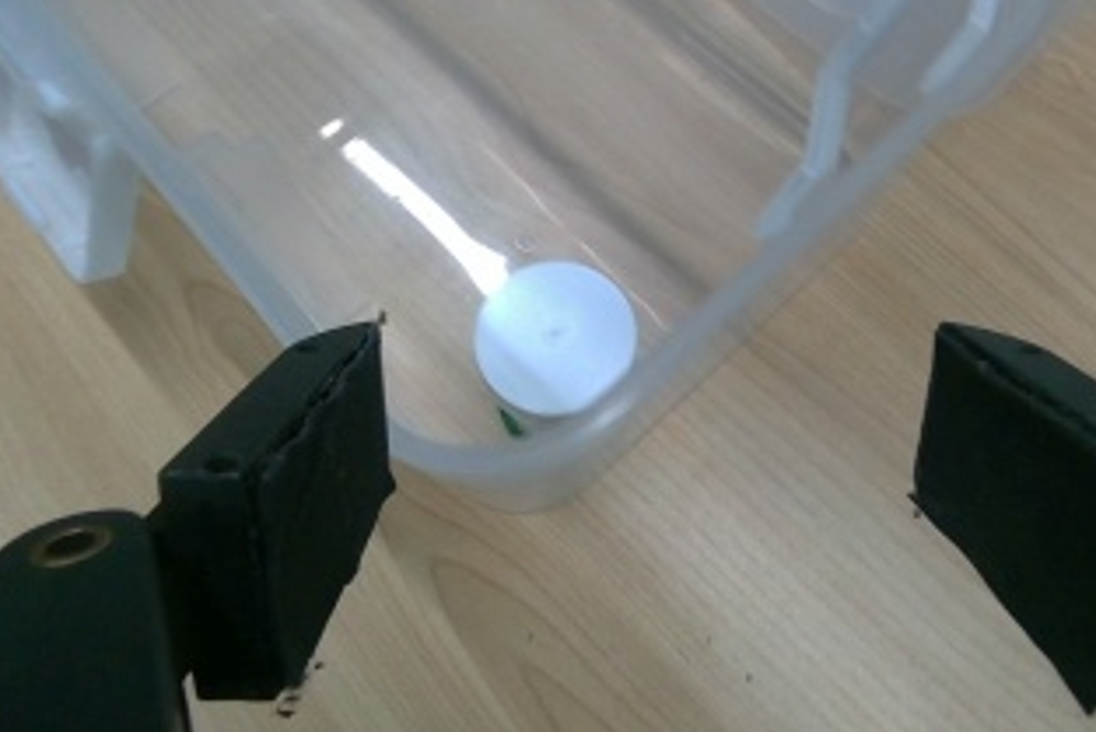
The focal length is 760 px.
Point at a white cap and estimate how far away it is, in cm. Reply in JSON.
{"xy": [555, 334], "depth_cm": 18.8}
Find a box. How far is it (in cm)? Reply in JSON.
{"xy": [754, 197], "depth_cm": 26.3}
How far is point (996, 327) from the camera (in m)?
0.246
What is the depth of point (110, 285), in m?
0.253
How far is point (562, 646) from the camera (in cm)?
21.2
